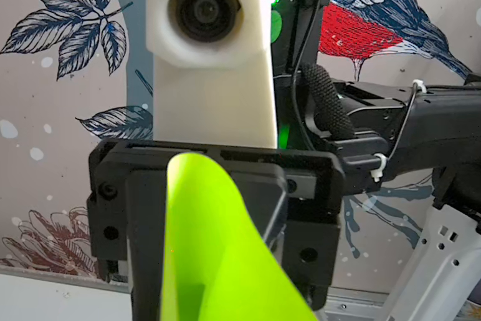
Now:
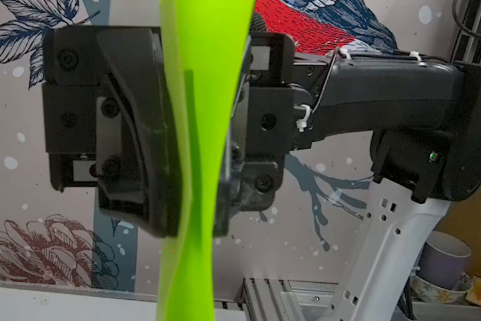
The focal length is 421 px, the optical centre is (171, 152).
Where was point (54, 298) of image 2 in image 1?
[76, 291]
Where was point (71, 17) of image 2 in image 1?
[102, 7]
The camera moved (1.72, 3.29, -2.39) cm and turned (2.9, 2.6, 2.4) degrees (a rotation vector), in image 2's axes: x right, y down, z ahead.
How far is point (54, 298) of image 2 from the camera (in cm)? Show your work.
In image 1: (76, 291)
Lens distortion: small, but non-square pixels can throw off triangulation
Depth by eye ≈ 73.4 cm
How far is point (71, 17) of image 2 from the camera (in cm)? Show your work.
In image 1: (102, 7)
Lens distortion: small, but non-square pixels can throw off triangulation
Depth by eye ≈ 67.0 cm
